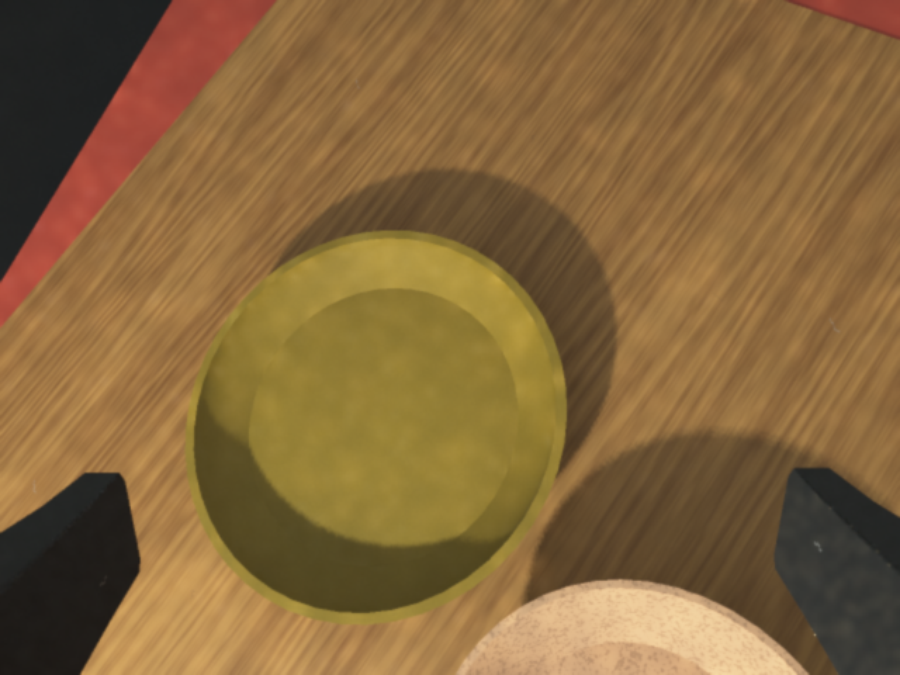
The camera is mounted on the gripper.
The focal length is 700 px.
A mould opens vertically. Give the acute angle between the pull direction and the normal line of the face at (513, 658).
59°
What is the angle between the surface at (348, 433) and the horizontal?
0°
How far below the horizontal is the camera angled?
67°
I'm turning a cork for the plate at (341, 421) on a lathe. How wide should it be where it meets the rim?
12.7 cm
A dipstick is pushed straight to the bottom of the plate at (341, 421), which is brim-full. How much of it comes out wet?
1.4 cm
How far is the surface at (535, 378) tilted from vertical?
51°
